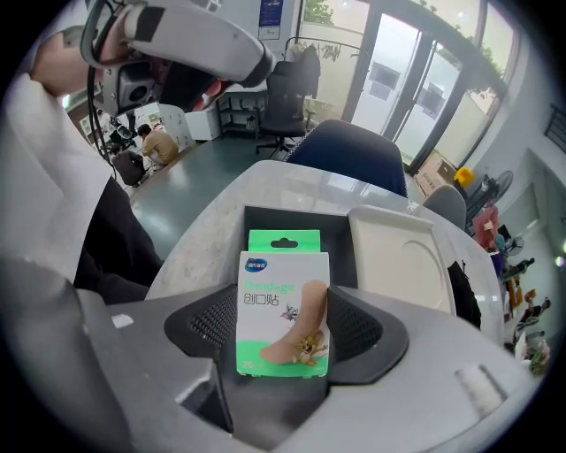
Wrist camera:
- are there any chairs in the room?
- Yes, there are.
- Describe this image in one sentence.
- A wrist or gripper camera looks across a pale table in a bright room, with a green-and-white box held between dark gripper fingers in front of an open container.
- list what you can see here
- A bandage box, gripper fingers, a dark container, a cream tray or lid, a table, chairs, glass doors, a fan and people in the background.
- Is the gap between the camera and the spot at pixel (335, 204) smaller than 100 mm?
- No
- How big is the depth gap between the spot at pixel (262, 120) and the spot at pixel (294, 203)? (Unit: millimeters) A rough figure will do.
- Roughly 1068 mm
